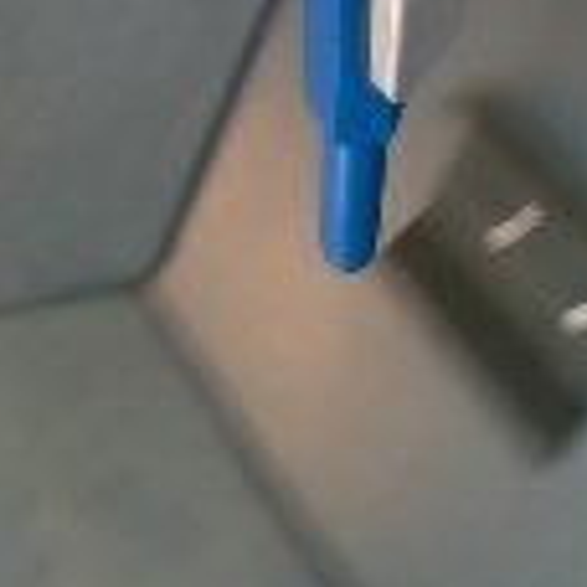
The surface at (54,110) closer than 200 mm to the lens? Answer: Nope.
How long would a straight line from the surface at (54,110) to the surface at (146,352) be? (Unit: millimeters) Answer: 141 mm.
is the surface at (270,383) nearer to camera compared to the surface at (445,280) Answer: Nope.
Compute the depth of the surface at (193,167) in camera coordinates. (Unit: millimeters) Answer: 549 mm.
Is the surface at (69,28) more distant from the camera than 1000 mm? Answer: Nope.
